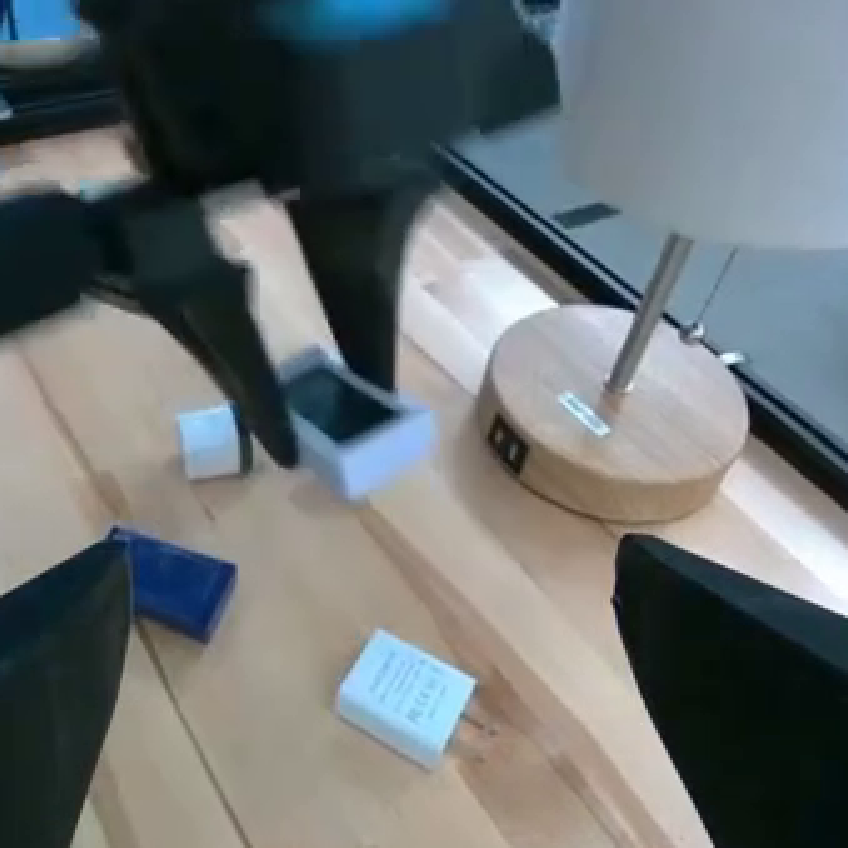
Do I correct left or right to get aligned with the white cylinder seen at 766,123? right
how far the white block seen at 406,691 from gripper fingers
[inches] 9.1 in
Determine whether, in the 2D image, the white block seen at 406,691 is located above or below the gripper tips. below
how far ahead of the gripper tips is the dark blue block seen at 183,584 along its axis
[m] 0.217 m
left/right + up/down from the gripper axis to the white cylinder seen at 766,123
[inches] right: 5.3 in, up: 2.4 in
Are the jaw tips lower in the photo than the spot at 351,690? no
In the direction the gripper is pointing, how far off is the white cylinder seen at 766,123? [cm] 18.8 cm
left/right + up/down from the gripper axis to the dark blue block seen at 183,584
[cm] left: 6.9 cm, down: 12.6 cm
